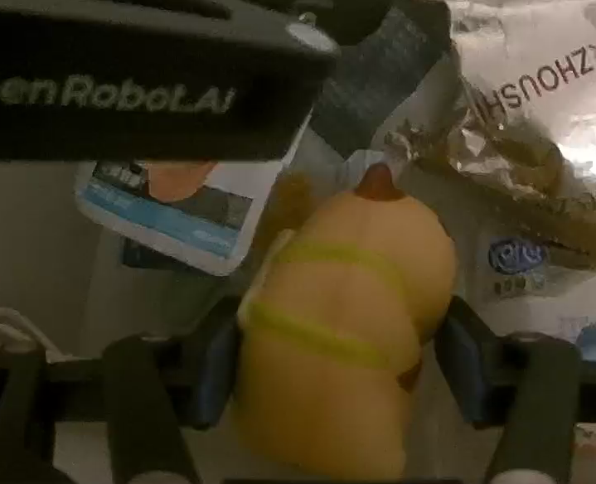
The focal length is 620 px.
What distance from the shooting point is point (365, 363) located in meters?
0.11

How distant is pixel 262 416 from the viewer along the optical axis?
112 mm

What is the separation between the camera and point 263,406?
112 mm

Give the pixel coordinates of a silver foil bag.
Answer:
(555,71)

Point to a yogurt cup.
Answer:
(564,278)

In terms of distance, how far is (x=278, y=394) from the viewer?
0.360ft

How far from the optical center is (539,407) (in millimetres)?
75

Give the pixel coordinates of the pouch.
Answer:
(184, 216)

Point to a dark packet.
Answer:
(382, 71)

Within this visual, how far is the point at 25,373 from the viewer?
8.4cm

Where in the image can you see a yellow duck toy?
[350, 313]

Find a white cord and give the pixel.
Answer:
[4, 329]

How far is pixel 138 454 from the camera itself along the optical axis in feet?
0.22
